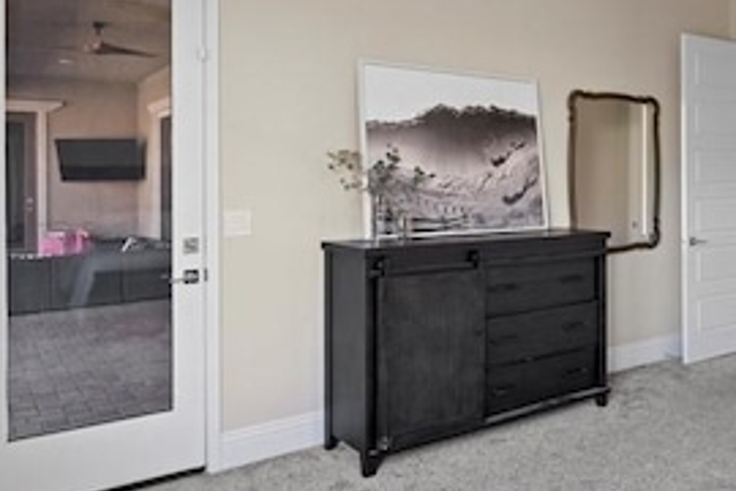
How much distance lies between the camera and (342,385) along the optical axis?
354 cm

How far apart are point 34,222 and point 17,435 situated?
0.80 meters

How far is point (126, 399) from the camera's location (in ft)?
10.8

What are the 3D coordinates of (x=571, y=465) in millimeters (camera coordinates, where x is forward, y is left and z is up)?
(3289, -927, -963)

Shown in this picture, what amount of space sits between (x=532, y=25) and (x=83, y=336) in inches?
115

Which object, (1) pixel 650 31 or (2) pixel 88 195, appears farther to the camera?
(1) pixel 650 31

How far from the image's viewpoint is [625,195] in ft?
15.6

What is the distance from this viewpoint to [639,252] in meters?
4.79

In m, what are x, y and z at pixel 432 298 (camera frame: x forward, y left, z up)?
(3.44, -0.32, -0.23)

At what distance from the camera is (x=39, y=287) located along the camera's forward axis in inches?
122

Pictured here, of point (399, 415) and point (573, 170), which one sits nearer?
point (399, 415)

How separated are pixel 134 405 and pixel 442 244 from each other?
1.47 meters

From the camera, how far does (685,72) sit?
15.3 feet

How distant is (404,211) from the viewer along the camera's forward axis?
380 cm

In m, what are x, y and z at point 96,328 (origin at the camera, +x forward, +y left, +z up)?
(3.21, 1.06, -0.31)

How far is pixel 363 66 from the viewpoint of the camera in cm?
368

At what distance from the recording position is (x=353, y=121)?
369cm

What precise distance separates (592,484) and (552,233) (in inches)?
55.6

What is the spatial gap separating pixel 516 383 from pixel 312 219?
4.33 feet

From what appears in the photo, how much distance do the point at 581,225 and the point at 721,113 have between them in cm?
146
